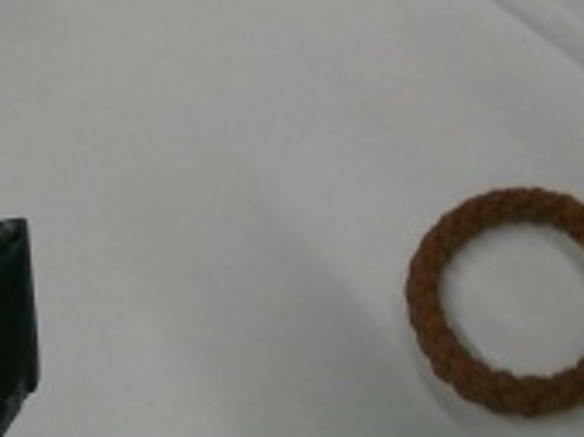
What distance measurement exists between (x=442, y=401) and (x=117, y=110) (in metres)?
0.126

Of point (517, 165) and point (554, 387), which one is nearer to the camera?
point (554, 387)

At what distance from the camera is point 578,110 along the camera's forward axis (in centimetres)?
18.5

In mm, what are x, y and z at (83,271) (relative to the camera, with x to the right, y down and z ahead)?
(-55, 14, 200)

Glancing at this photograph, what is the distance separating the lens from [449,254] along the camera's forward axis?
0.566ft

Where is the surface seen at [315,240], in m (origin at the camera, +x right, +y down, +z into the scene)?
(0.006, 0.005, 0.187)

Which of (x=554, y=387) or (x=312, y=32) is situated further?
(x=312, y=32)

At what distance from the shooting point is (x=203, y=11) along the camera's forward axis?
0.764 ft

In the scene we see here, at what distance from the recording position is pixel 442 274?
175 millimetres

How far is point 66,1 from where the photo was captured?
9.84 inches

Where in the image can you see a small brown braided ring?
[527,298]

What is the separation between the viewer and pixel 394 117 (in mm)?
198

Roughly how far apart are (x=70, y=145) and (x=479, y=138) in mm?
118

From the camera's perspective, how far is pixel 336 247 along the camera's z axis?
7.29 inches

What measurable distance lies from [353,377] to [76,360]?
70 mm

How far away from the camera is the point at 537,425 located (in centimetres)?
15.6

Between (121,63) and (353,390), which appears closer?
(353,390)

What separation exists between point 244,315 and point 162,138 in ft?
0.202
